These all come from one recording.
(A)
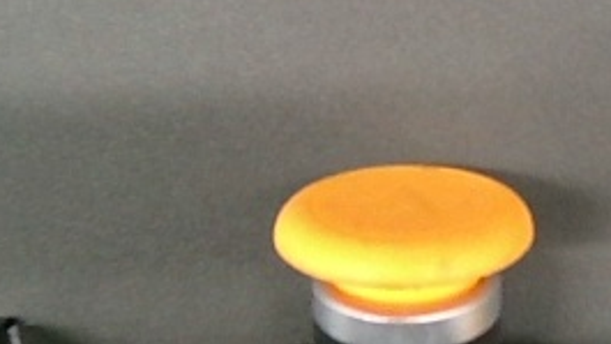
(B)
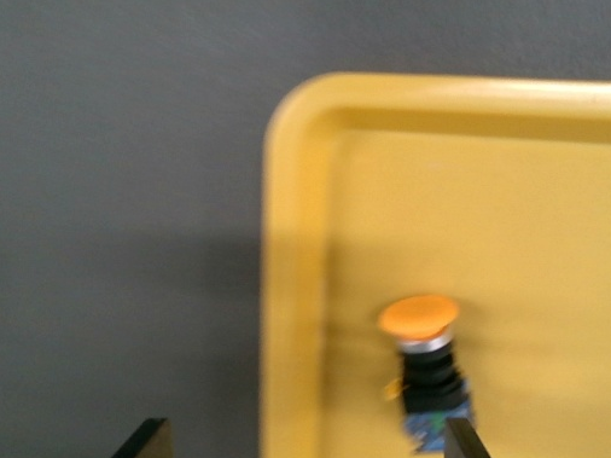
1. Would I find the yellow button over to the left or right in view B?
right
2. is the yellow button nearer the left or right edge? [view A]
right
